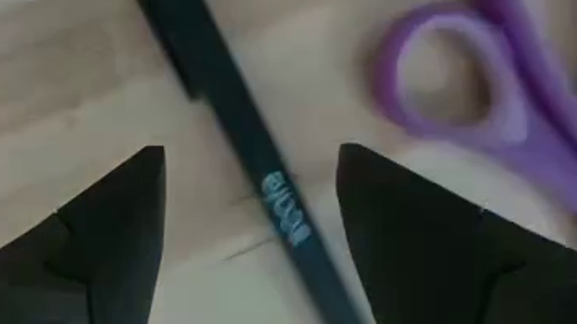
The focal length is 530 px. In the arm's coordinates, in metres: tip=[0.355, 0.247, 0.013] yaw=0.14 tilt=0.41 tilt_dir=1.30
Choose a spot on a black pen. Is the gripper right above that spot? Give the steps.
Black pen: pixel (219, 102)
Spot straight below the gripper: (243, 164)
Gap right in the picture ≈ -0.006 m
Gap up in the picture ≈ 0.015 m
Picture right, in the arm's axes = (cos(yaw), sin(yaw)) = (cos(0.14), sin(0.14)) = (0.990, 0.140)
Picture up, in the arm's axes = (-sin(yaw), cos(yaw)) = (-0.140, 0.990)
Move = gap right * picture right + gap up * picture up = -0.006 * (0.990, 0.140) + 0.015 * (-0.140, 0.990) = (-0.008, 0.014) m
Goal = tip + move = (0.355, 0.247) + (-0.008, 0.014) = (0.347, 0.261) m
Length of the move = sqrt((-0.008)^2 + 0.014^2) = 0.016 m
Lined up (within 0.02 m)? 0.016 < 0.02, so yes
